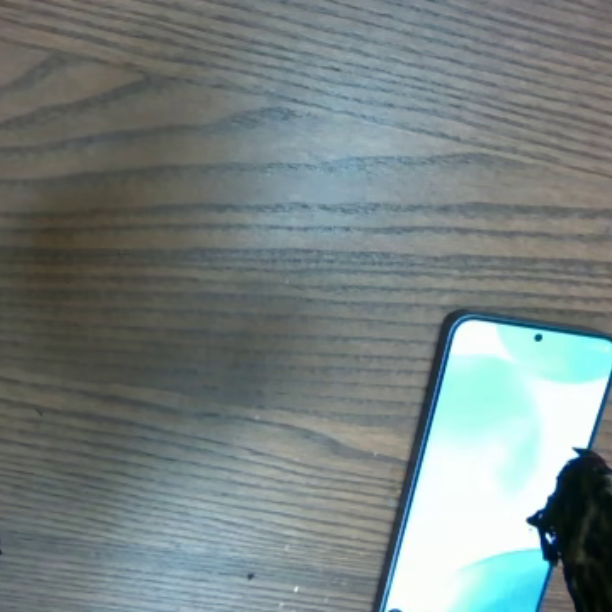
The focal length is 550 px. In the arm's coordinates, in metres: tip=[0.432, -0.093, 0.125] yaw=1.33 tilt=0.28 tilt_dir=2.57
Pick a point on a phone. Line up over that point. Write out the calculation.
Phone: at (521, 379)
Spot straight below the gripper: (220, 328)
Error right in the picture ≈ 0.125 m
Error up in the picture ≈ -0.022 m
Picture right, in the arm's axes = (cos(yaw), sin(yaw)) = (cos(1.33), sin(1.33)) = (0.238, 0.971)
Picture up, in the arm's axes = (-sin(yaw), cos(yaw)) = (-0.971, 0.238)
Move = error right * picture right + error up * picture up = 0.125 * (0.238, 0.971) + (-0.022) * (-0.971, 0.238) = (0.051, 0.116) m
New position = tip + move = (0.432, -0.093) + (0.051, 0.116) = (0.483, 0.023) m
Distance to move = sqrt(0.051^2 + 0.116^2) = 0.127 m
Lined up before the move (within 0.02 m)? 0.127 >= 0.02, so no
